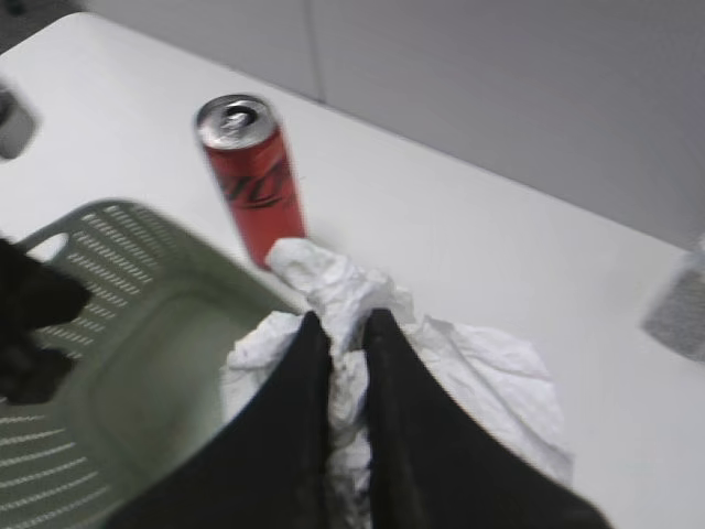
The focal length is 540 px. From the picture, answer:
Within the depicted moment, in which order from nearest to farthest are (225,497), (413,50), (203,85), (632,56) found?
(225,497) → (632,56) → (413,50) → (203,85)

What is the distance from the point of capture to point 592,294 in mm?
374

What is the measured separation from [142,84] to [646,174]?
0.480 m

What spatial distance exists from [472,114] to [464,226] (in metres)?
0.093

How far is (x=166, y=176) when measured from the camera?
48.0 cm

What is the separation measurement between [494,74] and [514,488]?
382mm

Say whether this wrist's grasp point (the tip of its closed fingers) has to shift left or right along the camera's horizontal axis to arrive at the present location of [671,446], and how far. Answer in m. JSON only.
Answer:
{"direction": "right", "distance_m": 0.181}

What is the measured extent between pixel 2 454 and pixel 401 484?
1.087 ft

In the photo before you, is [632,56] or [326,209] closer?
[632,56]

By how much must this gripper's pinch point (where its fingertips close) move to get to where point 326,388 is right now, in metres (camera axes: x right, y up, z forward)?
(-0.004, 0.000, -0.027)

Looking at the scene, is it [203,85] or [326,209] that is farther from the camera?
[203,85]

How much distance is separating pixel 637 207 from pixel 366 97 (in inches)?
9.58

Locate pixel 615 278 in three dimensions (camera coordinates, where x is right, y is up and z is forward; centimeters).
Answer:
(18.2, -2.4, 38.0)

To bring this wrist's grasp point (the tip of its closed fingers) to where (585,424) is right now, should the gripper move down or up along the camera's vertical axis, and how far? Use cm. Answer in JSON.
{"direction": "down", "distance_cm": 8.1}

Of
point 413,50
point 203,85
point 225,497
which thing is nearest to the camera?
point 225,497

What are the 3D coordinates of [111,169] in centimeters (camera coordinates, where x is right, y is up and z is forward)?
(-22.0, 6.8, 49.3)

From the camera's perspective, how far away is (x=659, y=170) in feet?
1.231

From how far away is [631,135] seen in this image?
370mm

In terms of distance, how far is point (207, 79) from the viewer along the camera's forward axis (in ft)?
1.855

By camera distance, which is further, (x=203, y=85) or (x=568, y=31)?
(x=203, y=85)

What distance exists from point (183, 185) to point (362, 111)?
0.177 metres

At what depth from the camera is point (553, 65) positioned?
0.368 m

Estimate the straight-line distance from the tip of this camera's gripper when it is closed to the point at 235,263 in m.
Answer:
0.262

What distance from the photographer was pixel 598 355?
0.347m

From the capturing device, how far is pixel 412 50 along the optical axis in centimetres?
42.8

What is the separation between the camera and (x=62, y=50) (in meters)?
0.622

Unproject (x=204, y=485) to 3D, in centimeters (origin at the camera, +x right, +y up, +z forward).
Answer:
(-1.7, -2.8, 6.2)
